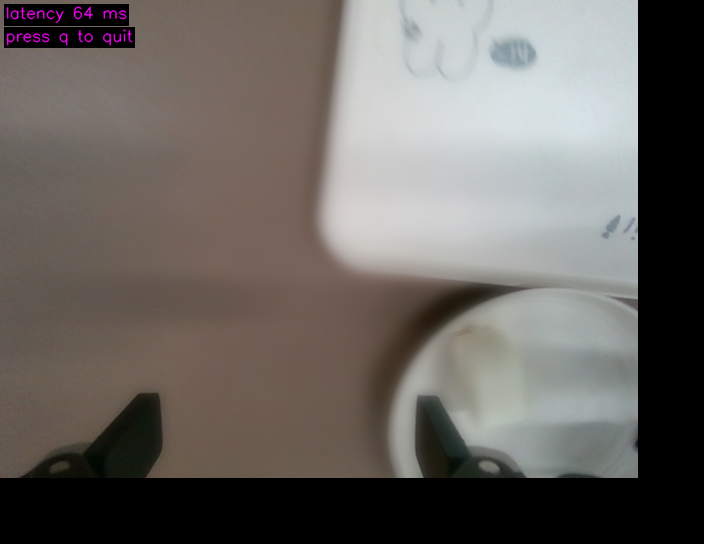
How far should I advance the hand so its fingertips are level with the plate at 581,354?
5.4 in.

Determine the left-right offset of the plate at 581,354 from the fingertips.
7.8 in to the right.

